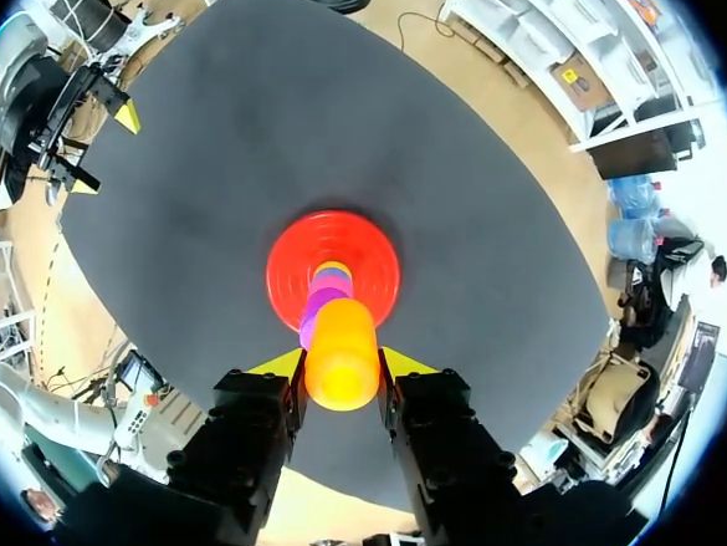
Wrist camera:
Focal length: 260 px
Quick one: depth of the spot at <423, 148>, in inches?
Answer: The depth is 13.0 inches.
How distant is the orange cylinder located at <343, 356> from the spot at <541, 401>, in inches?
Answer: About 22.1 inches, straight-line.
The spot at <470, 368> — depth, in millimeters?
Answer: I'd estimate 382 millimeters.
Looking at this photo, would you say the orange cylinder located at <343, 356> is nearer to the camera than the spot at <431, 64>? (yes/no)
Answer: Yes.
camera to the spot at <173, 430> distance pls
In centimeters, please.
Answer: The spot at <173, 430> sits about 40.6 centimeters away.
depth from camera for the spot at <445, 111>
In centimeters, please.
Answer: Depth: 32.3 centimeters.
